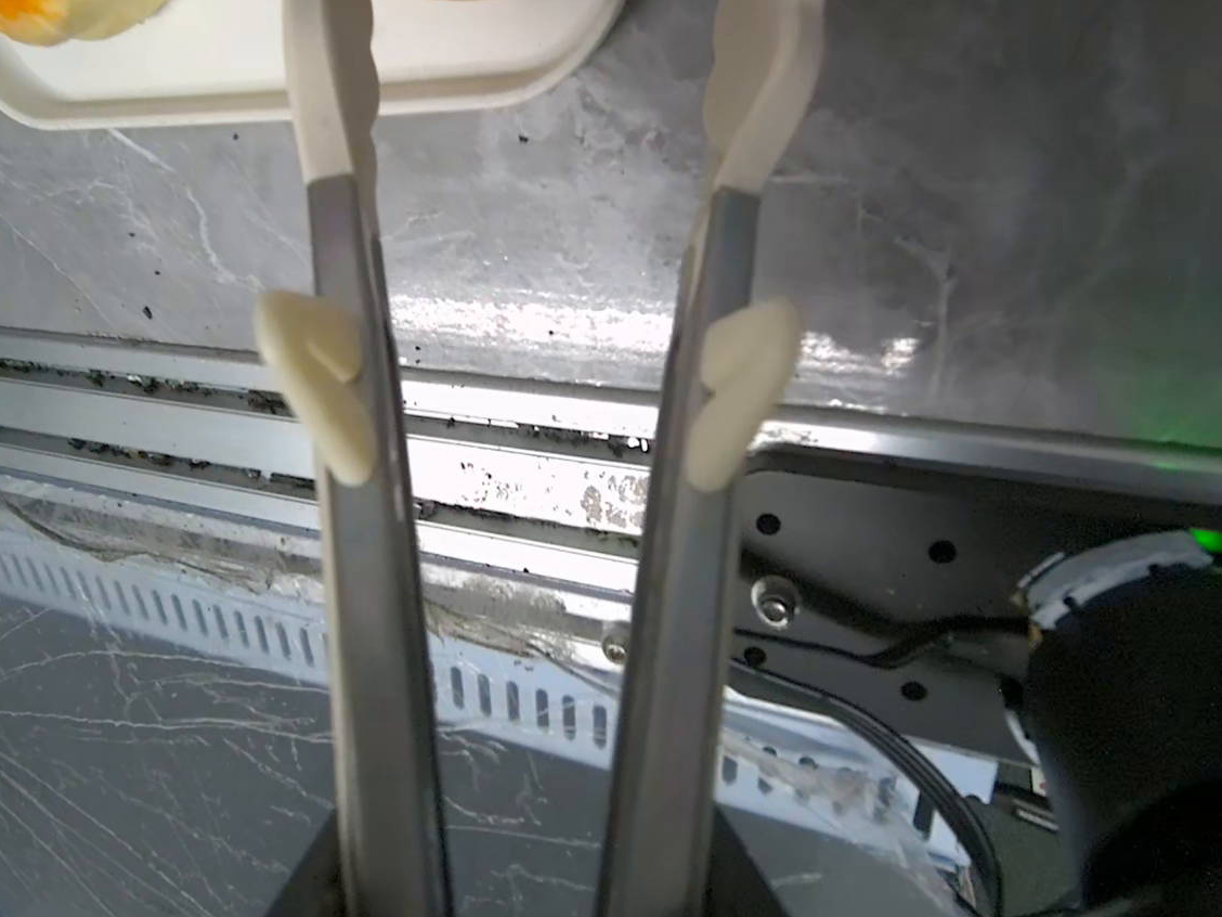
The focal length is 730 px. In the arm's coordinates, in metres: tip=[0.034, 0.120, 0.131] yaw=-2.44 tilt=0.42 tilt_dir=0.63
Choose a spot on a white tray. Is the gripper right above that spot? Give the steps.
White tray: at (195, 68)
Spot straight below the gripper: (697, 429)
Gap right in the picture ≈ -0.152 m
Gap up in the picture ≈ 0.083 m
Picture right, in the arm's axes = (cos(yaw), sin(yaw)) = (cos(-2.44), sin(-2.44)) = (-0.764, -0.645)
Picture up, in the arm's axes = (-sin(yaw), cos(yaw)) = (0.645, -0.764)
Move = gap right × picture right + gap up × picture up = -0.152 × (-0.764, -0.645) + 0.083 × (0.645, -0.764) = (0.170, 0.035) m
Target = tip + move = (0.034, 0.120) + (0.170, 0.035) = (0.204, 0.155) m
Length of the move = √(0.170² + 0.035²) = 0.174 m
Lined up (within 0.02 m)? 0.174 ≥ 0.02, so no
